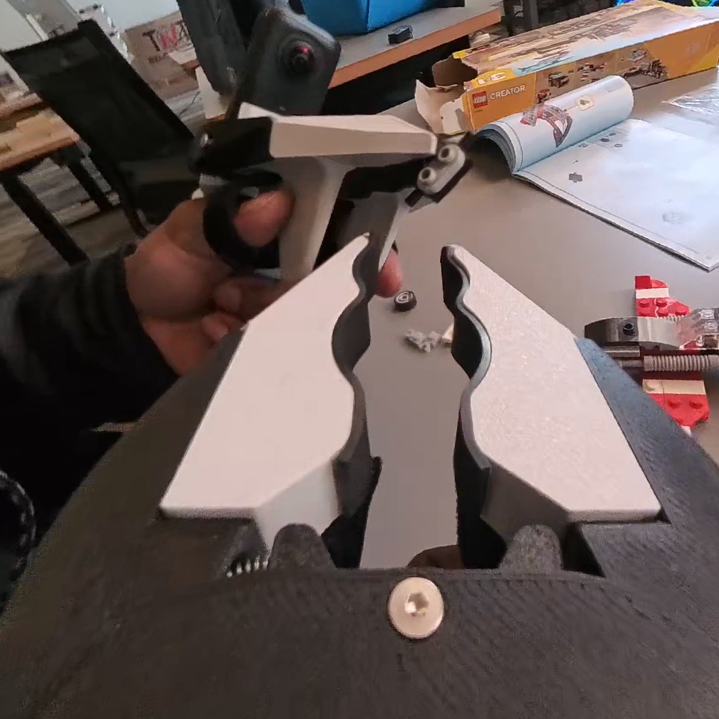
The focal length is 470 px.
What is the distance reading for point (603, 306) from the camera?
0.247 m

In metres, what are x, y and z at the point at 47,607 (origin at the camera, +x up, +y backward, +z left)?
(-0.027, -0.063, 0.034)

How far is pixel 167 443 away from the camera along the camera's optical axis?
0.259 feet

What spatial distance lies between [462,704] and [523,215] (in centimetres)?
34.3

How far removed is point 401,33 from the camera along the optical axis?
98.6 cm

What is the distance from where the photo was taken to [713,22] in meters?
0.367

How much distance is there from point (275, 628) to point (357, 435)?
29mm

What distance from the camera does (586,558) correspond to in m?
0.062

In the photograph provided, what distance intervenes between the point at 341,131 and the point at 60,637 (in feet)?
0.434

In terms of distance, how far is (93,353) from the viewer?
275 millimetres

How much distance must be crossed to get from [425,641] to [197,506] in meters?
0.035

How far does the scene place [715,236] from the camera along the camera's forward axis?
0.816 ft

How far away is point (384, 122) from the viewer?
13.6 cm

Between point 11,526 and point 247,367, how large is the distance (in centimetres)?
27.6

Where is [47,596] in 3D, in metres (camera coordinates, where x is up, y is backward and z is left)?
(-0.026, -0.064, 0.035)

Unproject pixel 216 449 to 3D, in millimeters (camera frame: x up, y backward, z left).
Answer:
(-13, -78, 21)

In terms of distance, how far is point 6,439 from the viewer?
0.308 metres
